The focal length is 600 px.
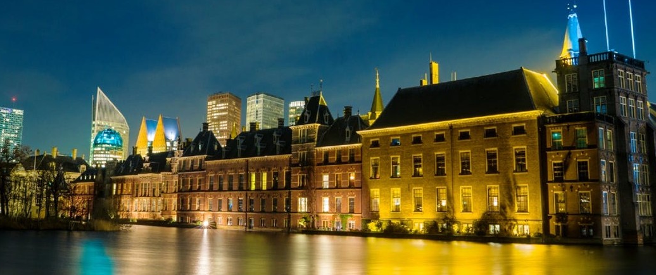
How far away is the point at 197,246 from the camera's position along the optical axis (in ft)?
119

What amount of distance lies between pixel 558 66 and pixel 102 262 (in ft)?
157

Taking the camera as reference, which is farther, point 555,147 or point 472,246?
point 555,147

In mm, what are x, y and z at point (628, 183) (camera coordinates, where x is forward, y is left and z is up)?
(54102, -26503, -4061)

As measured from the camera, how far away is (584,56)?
56.7 metres

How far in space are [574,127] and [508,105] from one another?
6482mm

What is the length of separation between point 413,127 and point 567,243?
787 inches

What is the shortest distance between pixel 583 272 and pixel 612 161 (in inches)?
1353

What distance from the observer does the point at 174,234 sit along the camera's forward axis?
54294mm

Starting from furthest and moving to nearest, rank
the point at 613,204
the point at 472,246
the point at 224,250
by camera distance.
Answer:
the point at 613,204 > the point at 472,246 > the point at 224,250

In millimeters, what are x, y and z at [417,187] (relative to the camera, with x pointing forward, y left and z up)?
(62469, -9265, -5161)

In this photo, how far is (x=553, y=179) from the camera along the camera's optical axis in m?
53.8

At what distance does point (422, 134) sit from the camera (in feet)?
207

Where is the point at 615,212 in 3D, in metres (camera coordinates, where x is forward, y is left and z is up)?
(52.82, -24.76, -6.49)

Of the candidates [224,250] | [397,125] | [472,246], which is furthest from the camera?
[397,125]

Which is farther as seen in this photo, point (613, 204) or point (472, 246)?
point (613, 204)

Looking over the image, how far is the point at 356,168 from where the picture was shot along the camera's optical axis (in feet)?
233

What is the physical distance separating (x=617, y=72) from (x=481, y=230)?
18874mm

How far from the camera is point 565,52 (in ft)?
222

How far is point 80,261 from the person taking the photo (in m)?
23.8

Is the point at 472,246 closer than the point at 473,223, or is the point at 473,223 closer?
the point at 472,246

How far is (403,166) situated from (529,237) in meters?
16.1

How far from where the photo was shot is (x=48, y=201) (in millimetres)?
72336
